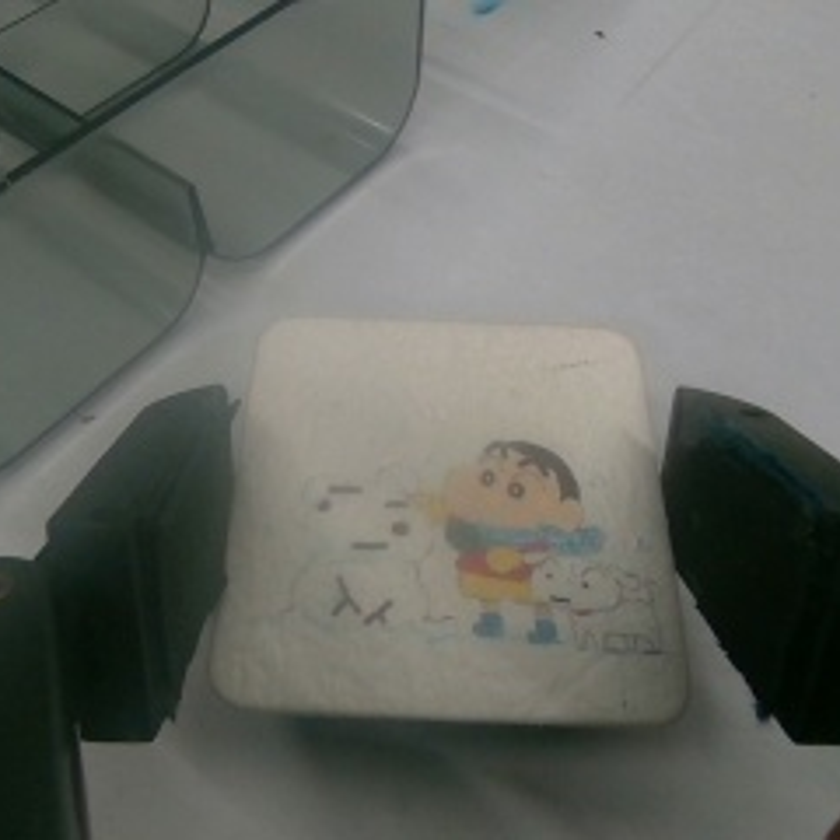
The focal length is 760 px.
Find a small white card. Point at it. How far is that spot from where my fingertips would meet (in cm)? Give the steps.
Where the fingertips would meet: pixel (447, 463), depth ≈ 11.2 cm
Small white card: pixel (453, 589), depth ≈ 8.4 cm
Ahead = object depth - fingertip depth = 8.4 - 11.2 = -2.8 cm
Right of the fingertips ≈ -0.2 cm
Down from the fingertips ≈ 1.2 cm
Total distance = √(ahead² + right² + down²) = √((-2.8)² + (-0.2)² + 1.2²) = 3.1 cm
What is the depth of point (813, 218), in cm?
15.1
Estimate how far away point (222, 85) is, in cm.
17.5
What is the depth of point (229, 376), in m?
0.13
